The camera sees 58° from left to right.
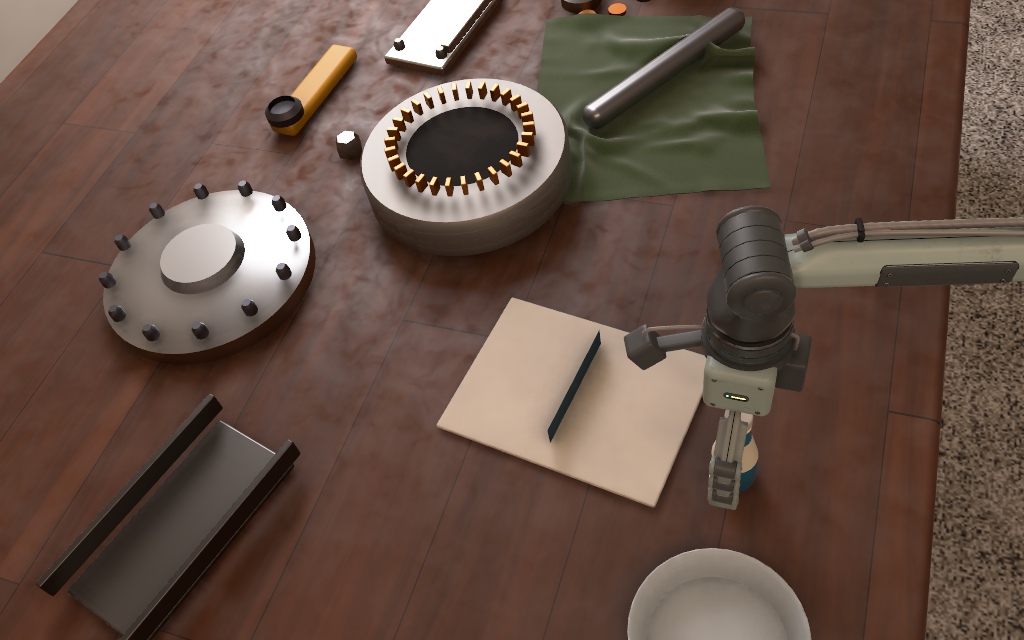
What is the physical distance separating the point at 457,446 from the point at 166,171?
24.61 inches

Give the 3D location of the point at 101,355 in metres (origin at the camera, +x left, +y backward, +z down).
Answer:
(0.481, -1.079, 0.042)

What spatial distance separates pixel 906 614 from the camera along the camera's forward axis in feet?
2.554

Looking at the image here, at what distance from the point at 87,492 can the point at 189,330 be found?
203 mm

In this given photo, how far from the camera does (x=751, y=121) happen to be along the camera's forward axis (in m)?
1.145

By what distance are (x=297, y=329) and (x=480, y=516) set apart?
0.330 metres

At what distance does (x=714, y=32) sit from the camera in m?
1.220

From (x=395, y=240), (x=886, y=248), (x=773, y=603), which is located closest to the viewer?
(x=886, y=248)

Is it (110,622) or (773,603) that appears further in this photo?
(110,622)

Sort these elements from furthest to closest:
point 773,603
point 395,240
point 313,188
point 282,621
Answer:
point 313,188 → point 395,240 → point 282,621 → point 773,603

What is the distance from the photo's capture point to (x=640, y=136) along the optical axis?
117.0 cm

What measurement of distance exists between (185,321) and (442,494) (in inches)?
14.86

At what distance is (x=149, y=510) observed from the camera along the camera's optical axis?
935mm

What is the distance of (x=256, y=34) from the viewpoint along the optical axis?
1429 millimetres

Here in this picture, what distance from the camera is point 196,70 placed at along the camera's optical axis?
1.394 metres

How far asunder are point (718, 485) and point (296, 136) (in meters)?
0.800

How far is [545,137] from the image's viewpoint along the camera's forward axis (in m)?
1.113

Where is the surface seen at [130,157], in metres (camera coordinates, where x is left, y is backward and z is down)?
(0.535, -1.292, -0.228)

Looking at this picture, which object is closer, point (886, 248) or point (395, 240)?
point (886, 248)

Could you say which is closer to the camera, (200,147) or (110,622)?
(110,622)

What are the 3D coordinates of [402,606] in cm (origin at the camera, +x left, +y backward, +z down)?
(10.1, -84.5, 26.3)

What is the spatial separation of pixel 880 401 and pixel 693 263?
25.2 cm

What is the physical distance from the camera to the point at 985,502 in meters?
1.591
